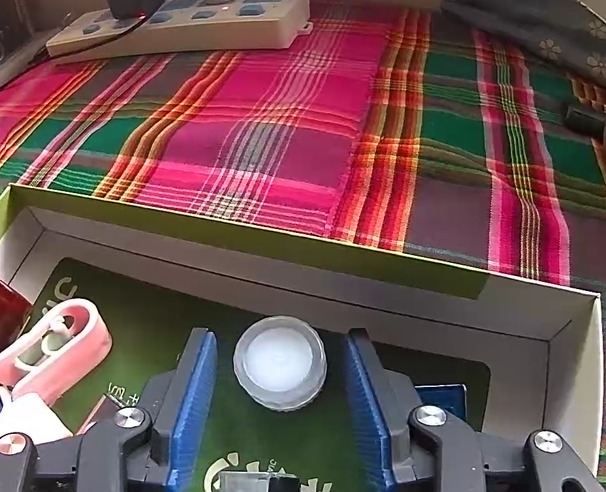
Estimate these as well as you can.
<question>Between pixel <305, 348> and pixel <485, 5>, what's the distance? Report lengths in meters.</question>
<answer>0.316</answer>
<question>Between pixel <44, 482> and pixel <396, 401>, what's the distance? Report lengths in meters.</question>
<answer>0.079</answer>
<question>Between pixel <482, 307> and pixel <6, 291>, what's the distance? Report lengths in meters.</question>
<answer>0.174</answer>
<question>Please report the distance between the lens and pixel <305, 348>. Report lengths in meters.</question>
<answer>0.115</answer>
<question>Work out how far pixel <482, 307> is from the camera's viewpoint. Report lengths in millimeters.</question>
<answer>115</answer>
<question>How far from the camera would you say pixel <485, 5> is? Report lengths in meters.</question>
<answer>0.268</answer>
